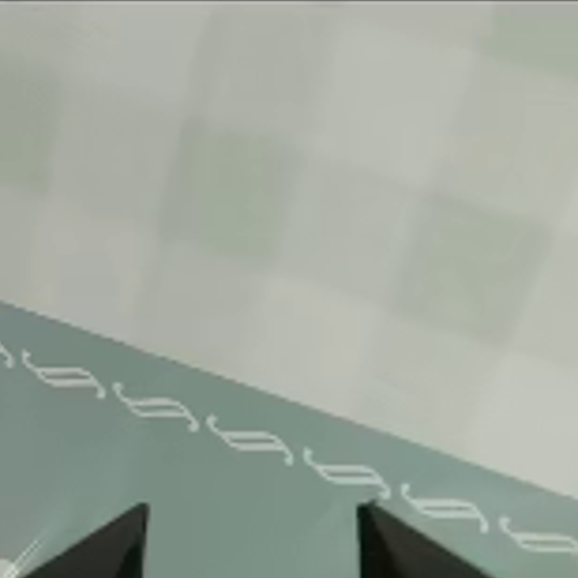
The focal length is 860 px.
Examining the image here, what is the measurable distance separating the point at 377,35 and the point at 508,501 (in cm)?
15.7

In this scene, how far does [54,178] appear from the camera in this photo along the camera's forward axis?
0.28m

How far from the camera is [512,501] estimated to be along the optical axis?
29.2 centimetres

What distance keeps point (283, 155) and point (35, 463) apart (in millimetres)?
148

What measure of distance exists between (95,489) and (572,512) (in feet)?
0.56

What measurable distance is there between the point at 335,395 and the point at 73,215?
0.11 metres

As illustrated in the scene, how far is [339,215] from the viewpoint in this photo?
274 mm

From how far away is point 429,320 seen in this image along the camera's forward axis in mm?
279

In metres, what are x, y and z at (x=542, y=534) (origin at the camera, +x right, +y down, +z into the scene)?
(0.087, 0.084, 0.294)

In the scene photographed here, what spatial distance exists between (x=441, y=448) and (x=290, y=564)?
72 mm

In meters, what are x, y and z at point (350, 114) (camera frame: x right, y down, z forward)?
(0.018, -0.052, 0.265)

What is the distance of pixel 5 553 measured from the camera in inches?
12.84

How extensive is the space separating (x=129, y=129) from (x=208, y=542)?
151 millimetres

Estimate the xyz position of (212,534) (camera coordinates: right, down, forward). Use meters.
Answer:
(-0.028, 0.091, 0.312)

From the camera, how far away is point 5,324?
0.988ft

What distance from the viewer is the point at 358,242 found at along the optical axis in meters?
0.28

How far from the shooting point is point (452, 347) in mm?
281

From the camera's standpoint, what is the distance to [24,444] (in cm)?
31.3
